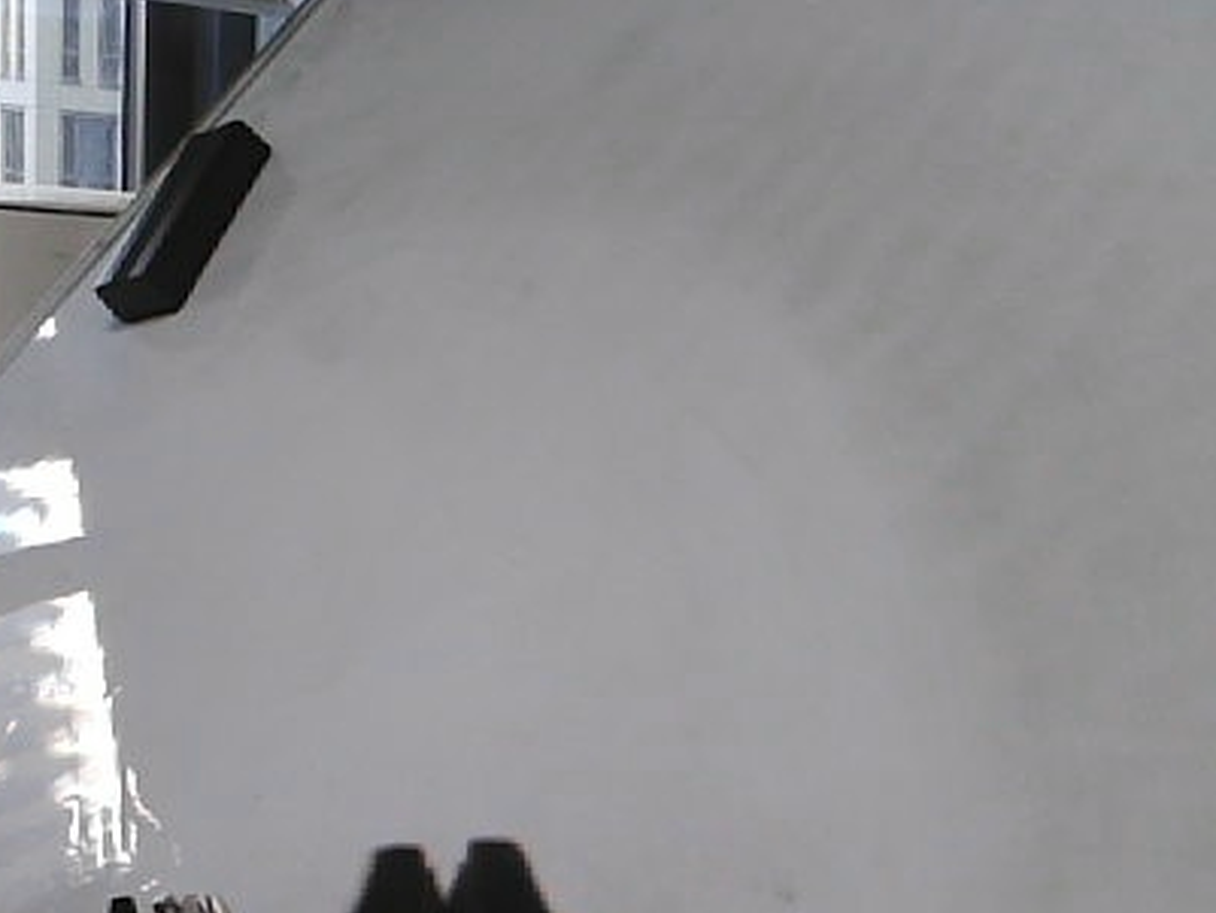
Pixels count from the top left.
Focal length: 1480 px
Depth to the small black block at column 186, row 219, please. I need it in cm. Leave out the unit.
76.4
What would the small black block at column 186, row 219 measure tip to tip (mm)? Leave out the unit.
121
